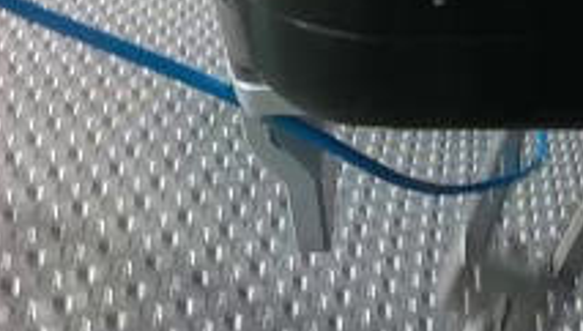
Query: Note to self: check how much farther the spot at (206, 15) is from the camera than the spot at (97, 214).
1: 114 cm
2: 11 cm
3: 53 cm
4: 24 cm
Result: 4
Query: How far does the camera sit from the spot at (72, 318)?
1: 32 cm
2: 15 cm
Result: 1
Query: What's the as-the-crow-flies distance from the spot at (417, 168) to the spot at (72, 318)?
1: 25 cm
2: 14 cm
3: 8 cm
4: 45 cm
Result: 1
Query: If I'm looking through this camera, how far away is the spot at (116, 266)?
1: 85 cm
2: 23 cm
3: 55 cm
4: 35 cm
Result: 4
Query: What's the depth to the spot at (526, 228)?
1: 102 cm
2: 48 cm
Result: 2
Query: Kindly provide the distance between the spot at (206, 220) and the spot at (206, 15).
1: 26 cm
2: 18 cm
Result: 1
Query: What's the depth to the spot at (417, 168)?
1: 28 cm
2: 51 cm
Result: 2
